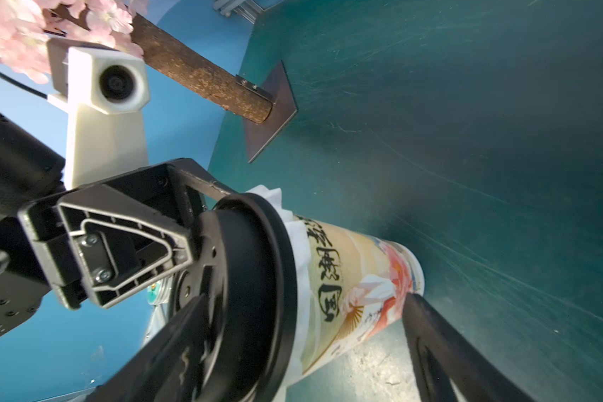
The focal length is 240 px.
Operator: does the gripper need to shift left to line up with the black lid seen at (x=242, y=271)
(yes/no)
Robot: yes
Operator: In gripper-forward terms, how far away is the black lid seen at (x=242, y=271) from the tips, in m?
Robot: roughly 0.006 m
